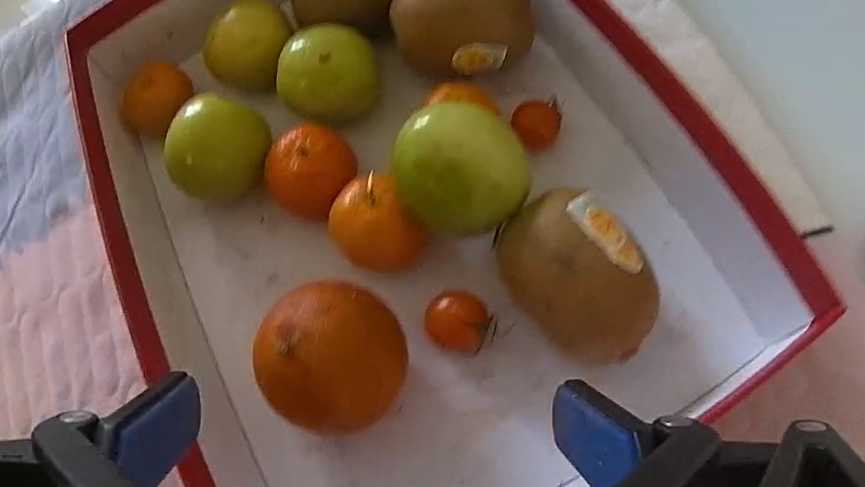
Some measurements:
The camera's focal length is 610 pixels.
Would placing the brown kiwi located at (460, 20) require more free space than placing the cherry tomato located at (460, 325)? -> yes
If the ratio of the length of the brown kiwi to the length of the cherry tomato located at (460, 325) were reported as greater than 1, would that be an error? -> no
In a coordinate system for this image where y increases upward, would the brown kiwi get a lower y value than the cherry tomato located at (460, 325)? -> no
